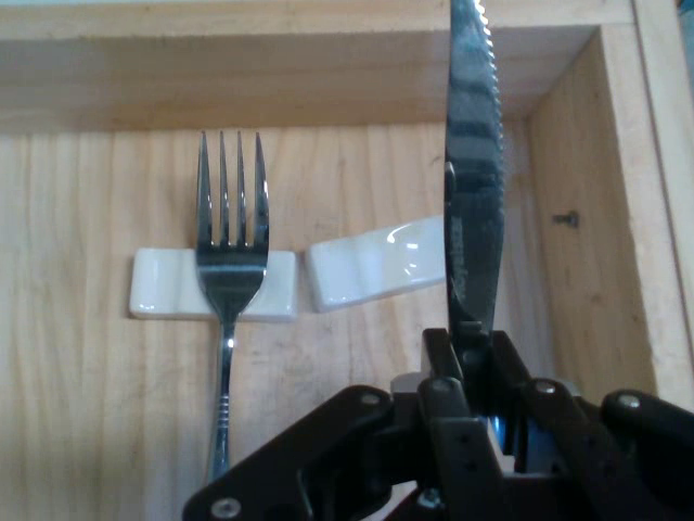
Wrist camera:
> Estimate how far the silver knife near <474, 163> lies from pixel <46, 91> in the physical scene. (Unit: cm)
20.5
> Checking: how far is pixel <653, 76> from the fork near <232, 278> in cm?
19.2
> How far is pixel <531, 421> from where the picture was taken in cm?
12.9
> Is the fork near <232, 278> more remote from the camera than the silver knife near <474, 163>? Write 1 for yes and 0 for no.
1
